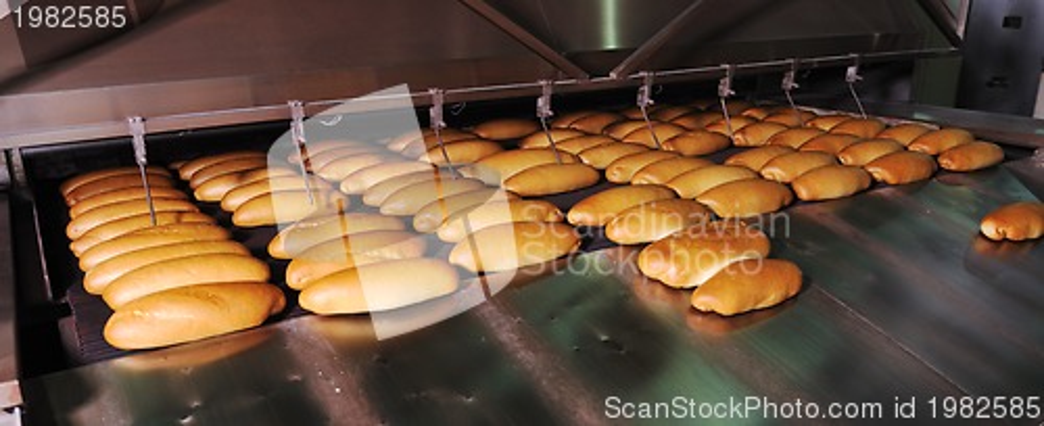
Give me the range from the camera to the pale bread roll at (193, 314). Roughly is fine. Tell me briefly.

Around 1.2m.

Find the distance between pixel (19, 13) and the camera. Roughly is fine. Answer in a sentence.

It's about 1.5m away.

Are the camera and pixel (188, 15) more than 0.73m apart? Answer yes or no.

yes

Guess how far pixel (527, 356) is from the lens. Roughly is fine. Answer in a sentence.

It's about 1.2m away.

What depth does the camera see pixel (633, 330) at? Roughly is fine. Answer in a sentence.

I'd say 1.3m.

